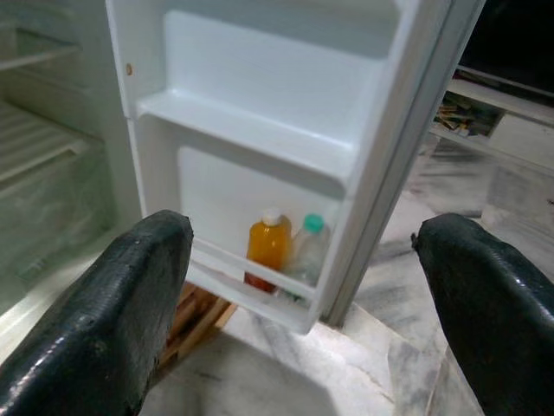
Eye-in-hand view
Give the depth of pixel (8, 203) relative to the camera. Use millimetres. 578 mm
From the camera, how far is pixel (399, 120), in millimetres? 387 mm
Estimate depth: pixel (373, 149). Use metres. 0.389 m
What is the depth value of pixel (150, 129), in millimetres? 529 mm
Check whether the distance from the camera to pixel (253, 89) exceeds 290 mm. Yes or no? yes
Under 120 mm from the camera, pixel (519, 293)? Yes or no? yes
